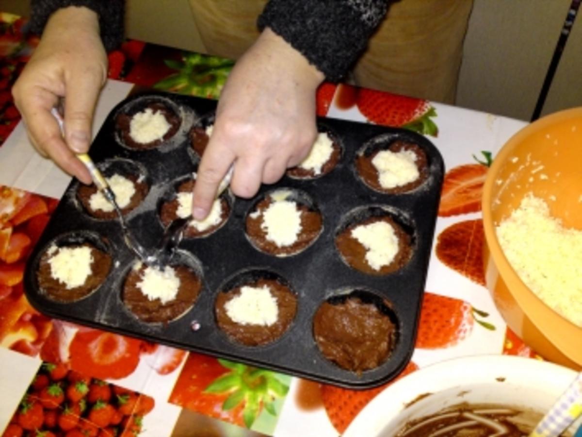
Need depth of the metal spoon at x=105, y=193 from the camera. A rough figure will do. Reply in plain English. Answer: Around 32 inches.
How long is the metal spoon at x=105, y=193 from one end to the other? A rough figure will do. Reply in plain English. Answer: I make the metal spoon at x=105, y=193 about 6 inches.
Determine the length of the black muffin tin at x=242, y=256. A rough figure will do. Reply in plain English. Answer: Probably 13 inches.
